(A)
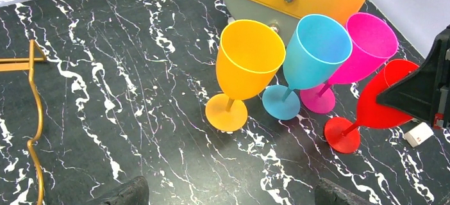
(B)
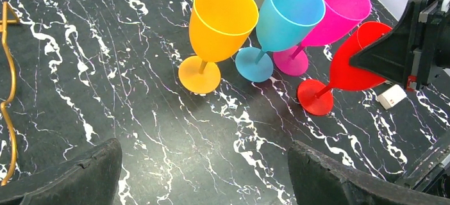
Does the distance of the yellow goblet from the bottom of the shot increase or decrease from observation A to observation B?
increase

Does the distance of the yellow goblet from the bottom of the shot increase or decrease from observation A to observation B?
increase

